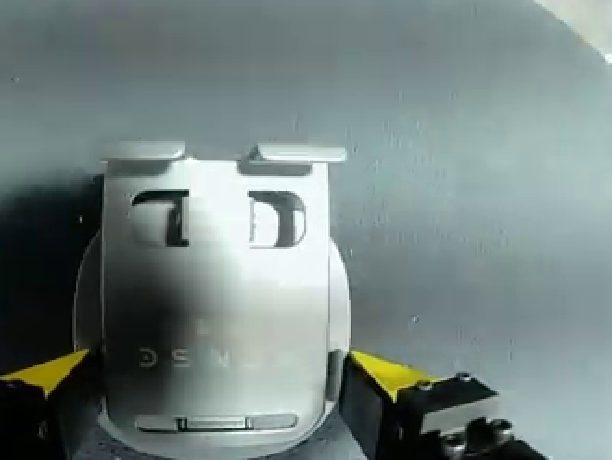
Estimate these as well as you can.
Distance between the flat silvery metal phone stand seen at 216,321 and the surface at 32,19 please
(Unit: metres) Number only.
0.121
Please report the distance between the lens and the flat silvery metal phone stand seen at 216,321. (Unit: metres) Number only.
0.092
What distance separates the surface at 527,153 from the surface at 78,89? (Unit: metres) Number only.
0.174
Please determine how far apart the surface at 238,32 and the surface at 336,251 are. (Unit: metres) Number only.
0.078
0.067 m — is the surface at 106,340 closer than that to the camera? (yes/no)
no
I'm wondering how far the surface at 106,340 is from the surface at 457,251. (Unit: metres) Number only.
0.116
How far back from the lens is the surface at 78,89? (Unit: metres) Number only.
0.102
